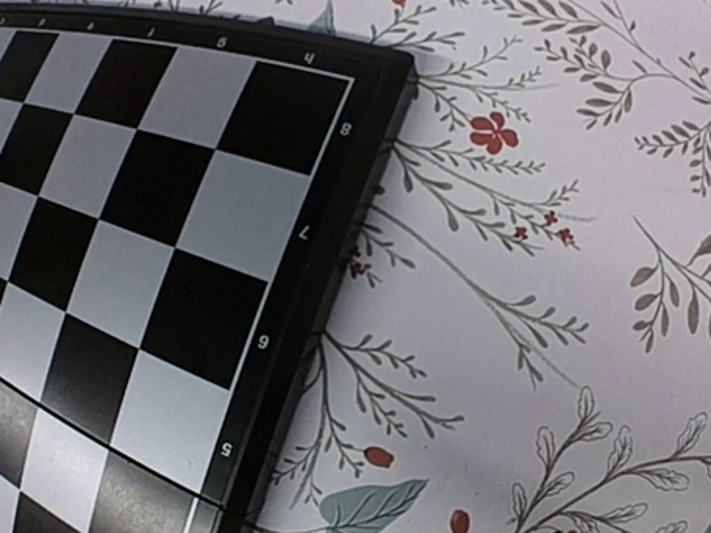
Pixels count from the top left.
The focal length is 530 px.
### Pixel (46, 127) closer than pixel (591, 466)? Yes or no?
No

### What's the z-distance of pixel (453, 33) from the camera?
Around 16.6 cm

### Estimate the distance between the camera and pixel (163, 429).
Around 14.1 cm

### Using depth, how far is pixel (591, 466) from pixel (46, 127)?
Around 21.4 cm

### Pixel (453, 33) to pixel (88, 354), how far?
Around 15.6 cm

### does the camera sit more than 8 cm from pixel (88, 354)
Yes or no?
Yes

### I'd like the distance from the camera to pixel (494, 411).
Around 14.2 cm

### camera to pixel (480, 454) distance pls
Around 14.1 cm

